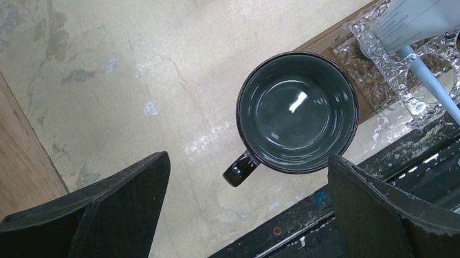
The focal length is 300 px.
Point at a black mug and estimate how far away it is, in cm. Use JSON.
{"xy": [297, 112], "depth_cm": 29.8}
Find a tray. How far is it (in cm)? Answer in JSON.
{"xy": [324, 44], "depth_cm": 30.5}
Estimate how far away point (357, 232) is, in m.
0.102
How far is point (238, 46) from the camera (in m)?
0.336
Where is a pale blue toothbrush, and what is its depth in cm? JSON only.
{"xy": [448, 106], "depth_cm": 20.6}
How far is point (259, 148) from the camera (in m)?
0.232
